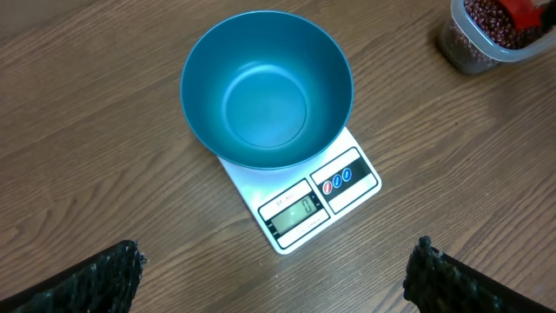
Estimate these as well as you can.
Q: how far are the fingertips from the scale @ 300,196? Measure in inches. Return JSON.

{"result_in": 9.3}

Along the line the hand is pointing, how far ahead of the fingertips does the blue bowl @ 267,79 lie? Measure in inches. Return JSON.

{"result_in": 11.0}

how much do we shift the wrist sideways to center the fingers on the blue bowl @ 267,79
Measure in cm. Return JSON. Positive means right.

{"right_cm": -1.5}

